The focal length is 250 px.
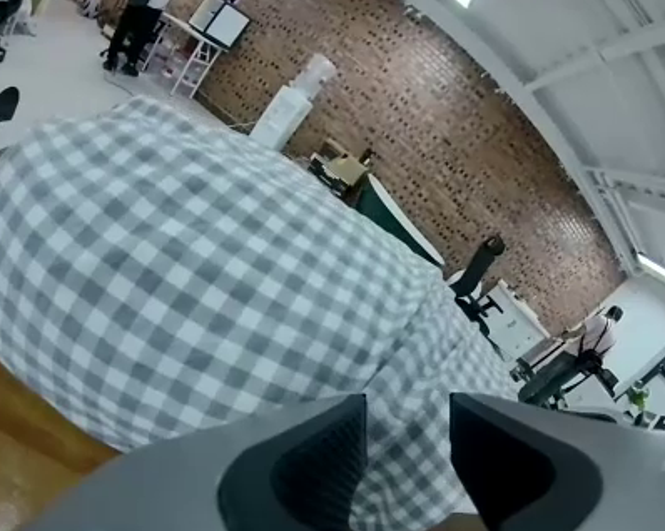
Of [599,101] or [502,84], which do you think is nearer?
[599,101]

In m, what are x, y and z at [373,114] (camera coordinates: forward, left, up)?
(2.675, -0.385, 1.745)

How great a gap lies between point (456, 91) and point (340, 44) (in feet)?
4.806

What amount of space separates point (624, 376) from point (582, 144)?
12.224ft

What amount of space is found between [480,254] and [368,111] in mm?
2055

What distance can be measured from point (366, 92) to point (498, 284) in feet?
10.117

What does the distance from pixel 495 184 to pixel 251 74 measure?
3.320 metres

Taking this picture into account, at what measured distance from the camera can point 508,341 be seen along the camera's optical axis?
10.059ft

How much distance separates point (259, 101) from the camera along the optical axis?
2.858 m

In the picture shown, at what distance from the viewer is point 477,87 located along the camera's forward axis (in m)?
2.288

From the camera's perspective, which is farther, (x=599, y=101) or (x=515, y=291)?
(x=515, y=291)

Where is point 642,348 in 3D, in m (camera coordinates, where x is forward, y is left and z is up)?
(1.935, -4.732, -1.356)

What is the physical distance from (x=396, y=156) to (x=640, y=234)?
400.4 centimetres

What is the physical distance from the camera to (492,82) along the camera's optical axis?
2219 millimetres

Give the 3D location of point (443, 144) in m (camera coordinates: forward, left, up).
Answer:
(2.627, -1.231, 1.462)

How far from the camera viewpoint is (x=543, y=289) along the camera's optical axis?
3.051 meters

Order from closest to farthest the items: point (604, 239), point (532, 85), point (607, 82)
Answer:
1. point (607, 82)
2. point (532, 85)
3. point (604, 239)

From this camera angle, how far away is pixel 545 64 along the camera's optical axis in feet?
5.557

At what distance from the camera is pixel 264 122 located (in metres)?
2.547

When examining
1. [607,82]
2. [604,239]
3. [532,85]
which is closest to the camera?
[607,82]

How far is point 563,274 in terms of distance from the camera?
288.9cm

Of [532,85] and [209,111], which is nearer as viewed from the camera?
[532,85]

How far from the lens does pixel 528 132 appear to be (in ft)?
7.610
